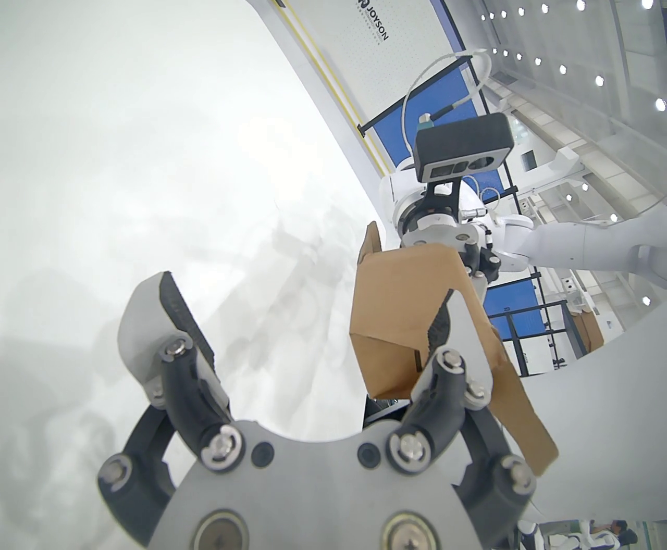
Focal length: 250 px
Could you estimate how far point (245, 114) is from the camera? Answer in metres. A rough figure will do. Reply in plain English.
About 0.3 meters.
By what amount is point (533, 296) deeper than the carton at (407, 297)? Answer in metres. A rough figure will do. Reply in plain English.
About 2.9 meters further away.
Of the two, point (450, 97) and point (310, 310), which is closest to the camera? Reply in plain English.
It looks like point (310, 310) is nearer.
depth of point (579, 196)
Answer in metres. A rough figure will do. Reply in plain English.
About 4.2 meters from the camera.
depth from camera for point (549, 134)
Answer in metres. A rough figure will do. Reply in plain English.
Depth: 4.4 meters.
